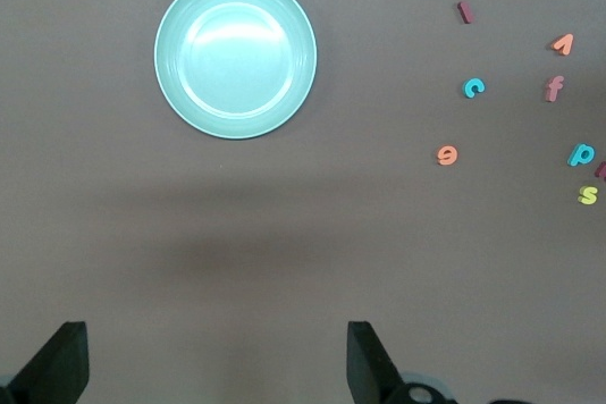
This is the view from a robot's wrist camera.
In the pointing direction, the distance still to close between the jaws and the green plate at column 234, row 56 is 40 cm.
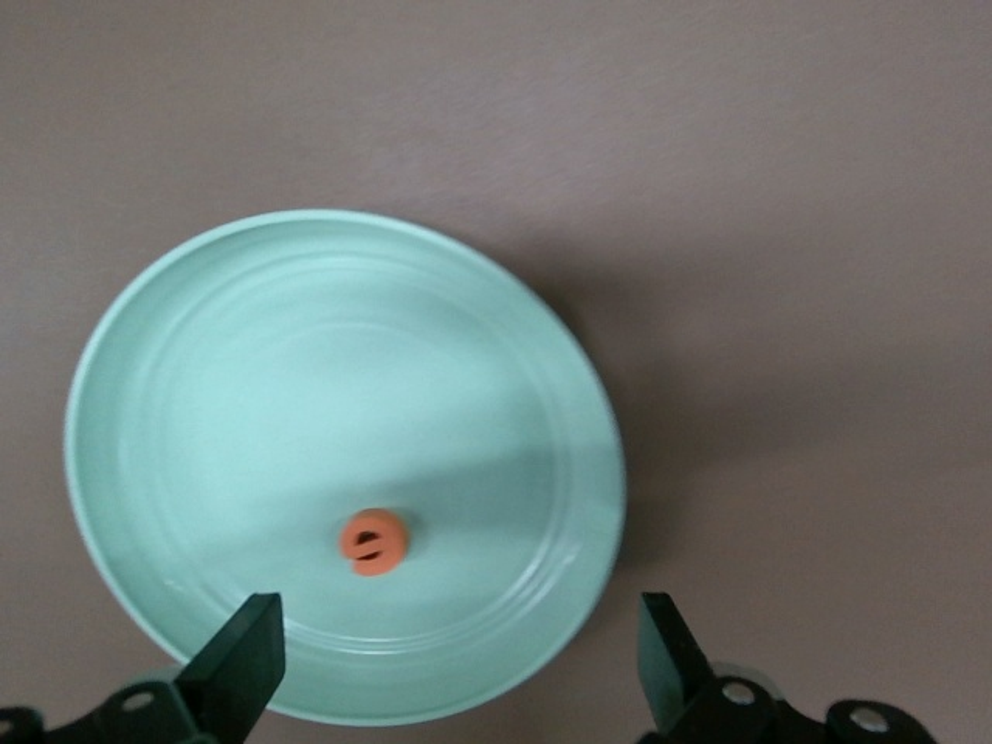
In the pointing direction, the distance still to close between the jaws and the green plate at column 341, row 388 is 6 cm.
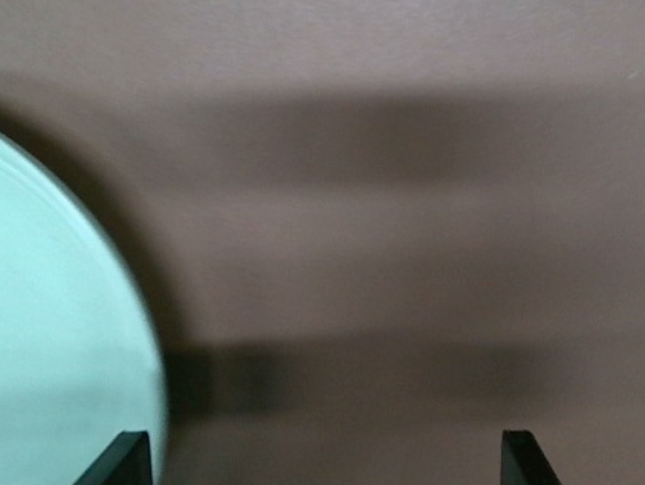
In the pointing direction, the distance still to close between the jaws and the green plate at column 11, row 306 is 3 cm.
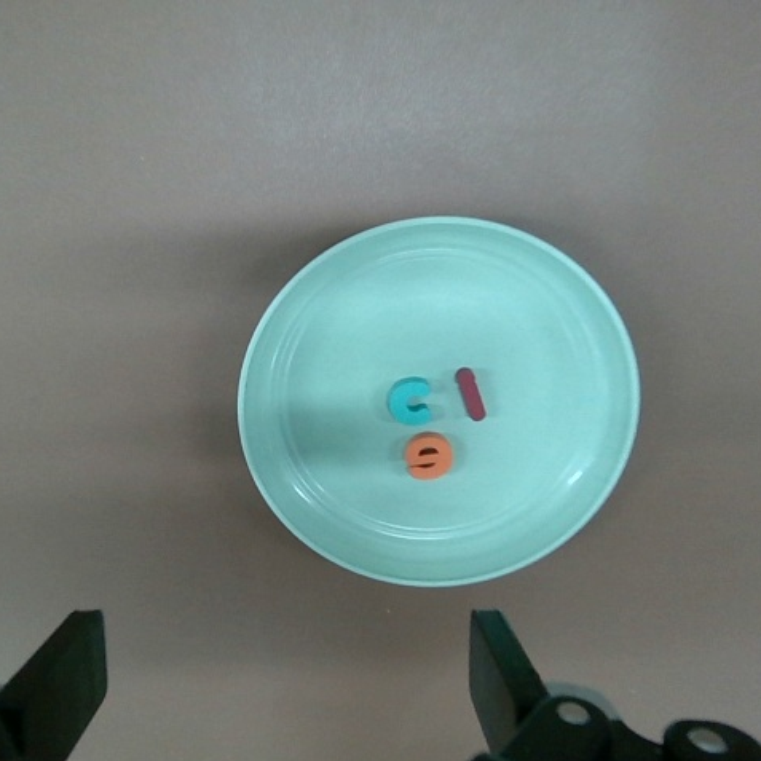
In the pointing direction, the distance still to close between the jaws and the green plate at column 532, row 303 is 15 cm.
